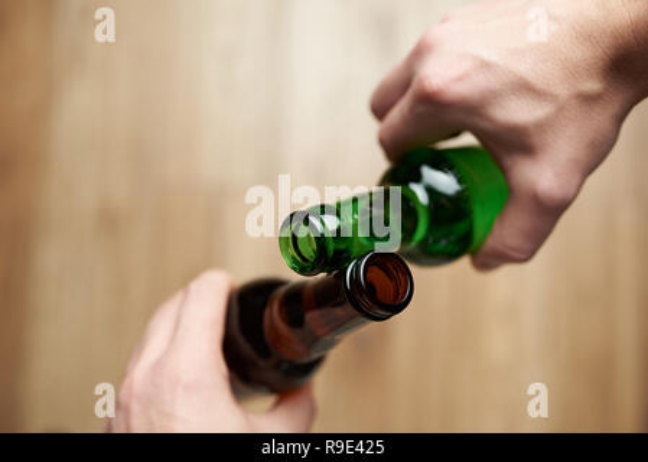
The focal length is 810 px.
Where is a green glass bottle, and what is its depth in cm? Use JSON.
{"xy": [403, 212], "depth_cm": 38.4}
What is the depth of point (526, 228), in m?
0.377
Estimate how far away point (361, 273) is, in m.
0.288
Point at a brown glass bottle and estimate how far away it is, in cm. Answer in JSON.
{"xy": [306, 319], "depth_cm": 35.3}
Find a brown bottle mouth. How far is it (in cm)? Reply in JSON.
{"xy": [380, 285], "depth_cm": 30.0}
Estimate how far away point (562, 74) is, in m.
0.353
